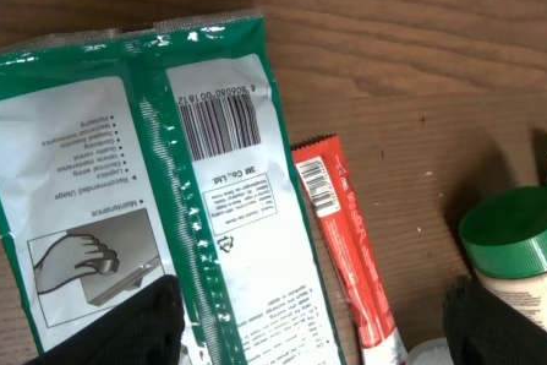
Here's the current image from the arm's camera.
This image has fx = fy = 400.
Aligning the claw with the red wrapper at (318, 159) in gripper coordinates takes 0.004 meters to the right and 0.029 meters down.
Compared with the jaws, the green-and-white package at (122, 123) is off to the left.
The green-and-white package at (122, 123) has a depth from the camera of 0.179 meters.
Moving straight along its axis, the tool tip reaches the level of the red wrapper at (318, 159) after 0.132 meters.
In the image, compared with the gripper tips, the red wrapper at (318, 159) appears higher.
